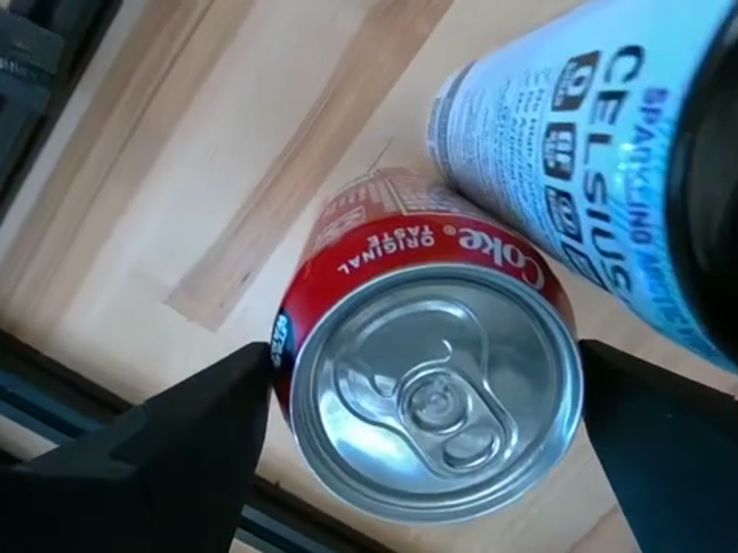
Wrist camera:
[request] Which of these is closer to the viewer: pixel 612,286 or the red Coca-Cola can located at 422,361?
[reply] pixel 612,286
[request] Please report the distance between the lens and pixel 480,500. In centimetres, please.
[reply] about 9.4 centimetres
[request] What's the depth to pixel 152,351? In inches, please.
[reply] about 8.5 inches
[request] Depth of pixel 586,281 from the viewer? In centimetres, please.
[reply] about 21.3 centimetres
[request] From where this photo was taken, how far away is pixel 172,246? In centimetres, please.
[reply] about 20.4 centimetres
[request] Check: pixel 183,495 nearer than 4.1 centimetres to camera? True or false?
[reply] false
